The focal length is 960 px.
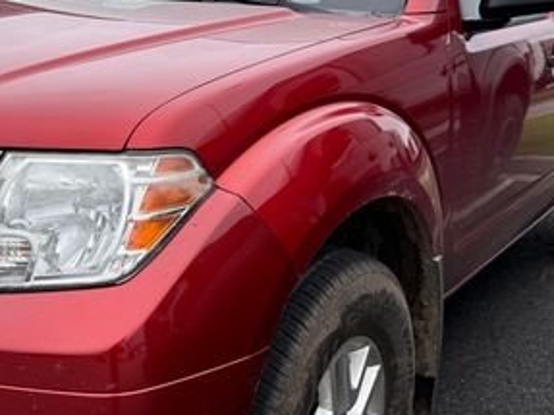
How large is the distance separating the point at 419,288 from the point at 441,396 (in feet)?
3.26

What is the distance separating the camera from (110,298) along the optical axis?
4.76 feet

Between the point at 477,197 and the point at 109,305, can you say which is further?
the point at 477,197

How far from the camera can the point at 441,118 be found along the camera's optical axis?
7.79ft

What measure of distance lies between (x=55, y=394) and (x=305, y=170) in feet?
1.98

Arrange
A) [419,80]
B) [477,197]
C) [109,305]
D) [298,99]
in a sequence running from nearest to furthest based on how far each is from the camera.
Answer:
[109,305]
[298,99]
[419,80]
[477,197]

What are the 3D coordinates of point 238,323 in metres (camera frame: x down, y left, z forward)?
(0.19, 0.06, 1.57)

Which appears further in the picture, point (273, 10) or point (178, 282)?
point (273, 10)

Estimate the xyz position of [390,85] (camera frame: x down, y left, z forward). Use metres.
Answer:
(-0.27, -0.25, 2.14)

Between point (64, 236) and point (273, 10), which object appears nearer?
point (64, 236)

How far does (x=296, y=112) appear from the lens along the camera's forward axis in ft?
5.93

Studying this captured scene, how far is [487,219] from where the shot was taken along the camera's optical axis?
9.38 ft

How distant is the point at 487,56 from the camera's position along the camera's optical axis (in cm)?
266

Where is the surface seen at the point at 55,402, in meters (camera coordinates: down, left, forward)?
(0.30, 0.34, 1.44)

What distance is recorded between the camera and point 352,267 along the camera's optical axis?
75.2 inches

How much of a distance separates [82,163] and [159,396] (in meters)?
0.39

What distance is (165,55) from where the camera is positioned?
1.83 meters

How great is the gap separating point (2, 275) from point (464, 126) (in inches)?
55.6

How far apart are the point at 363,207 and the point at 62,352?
0.79m

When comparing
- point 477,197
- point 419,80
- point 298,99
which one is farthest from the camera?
point 477,197

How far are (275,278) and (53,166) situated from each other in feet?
1.37

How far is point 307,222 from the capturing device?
171cm

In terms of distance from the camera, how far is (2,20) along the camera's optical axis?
229 cm
